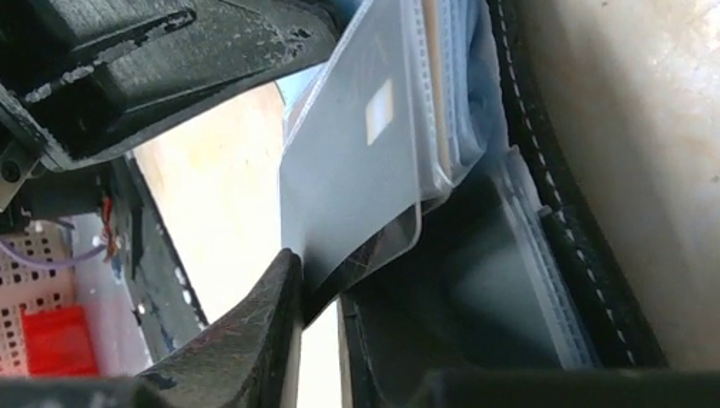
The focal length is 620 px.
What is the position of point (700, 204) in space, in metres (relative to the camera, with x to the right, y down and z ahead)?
(0.048, 0.000, 0.088)

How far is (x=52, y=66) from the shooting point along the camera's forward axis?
0.495ft

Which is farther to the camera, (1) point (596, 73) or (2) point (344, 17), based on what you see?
(2) point (344, 17)

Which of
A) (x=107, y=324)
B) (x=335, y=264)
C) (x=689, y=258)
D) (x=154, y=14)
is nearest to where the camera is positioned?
(x=689, y=258)

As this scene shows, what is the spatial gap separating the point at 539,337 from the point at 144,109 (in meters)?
0.116

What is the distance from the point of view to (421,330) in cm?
9.6

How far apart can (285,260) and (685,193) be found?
7.9cm

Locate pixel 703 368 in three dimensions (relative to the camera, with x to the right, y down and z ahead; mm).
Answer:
(50, 24, 92)

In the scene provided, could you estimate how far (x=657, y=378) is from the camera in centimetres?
3.5

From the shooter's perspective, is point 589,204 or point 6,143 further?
point 6,143

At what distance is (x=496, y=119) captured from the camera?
0.338 feet

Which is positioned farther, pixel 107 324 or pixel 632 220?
pixel 107 324

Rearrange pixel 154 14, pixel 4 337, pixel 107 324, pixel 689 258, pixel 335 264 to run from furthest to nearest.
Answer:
pixel 4 337 > pixel 107 324 > pixel 154 14 > pixel 335 264 > pixel 689 258

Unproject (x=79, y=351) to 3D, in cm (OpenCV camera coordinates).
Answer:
(-37.2, 19.5, 81.0)

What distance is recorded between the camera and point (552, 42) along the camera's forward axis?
105 millimetres

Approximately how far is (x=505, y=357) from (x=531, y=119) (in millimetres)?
40

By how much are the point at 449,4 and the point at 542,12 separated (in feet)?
0.055

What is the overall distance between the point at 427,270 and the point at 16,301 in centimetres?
88.4

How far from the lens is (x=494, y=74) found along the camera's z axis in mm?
104

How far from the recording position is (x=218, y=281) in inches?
11.96

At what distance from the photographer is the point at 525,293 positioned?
0.101 metres

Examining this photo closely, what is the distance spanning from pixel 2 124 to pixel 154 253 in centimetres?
26.1

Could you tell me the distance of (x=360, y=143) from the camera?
120mm
